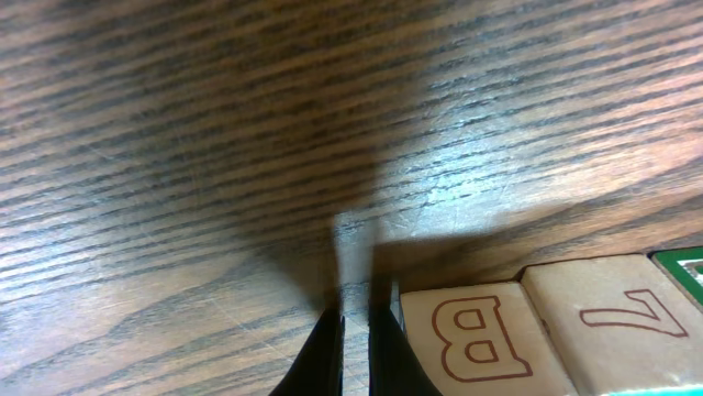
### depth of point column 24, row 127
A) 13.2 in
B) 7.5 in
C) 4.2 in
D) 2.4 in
D

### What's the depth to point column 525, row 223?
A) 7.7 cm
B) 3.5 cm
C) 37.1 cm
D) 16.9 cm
A

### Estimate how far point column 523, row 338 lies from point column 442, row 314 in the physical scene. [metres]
0.017 m

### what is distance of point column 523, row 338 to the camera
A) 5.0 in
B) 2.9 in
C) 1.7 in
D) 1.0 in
B

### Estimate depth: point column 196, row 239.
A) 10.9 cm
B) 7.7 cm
B

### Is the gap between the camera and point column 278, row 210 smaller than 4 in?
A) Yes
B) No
A

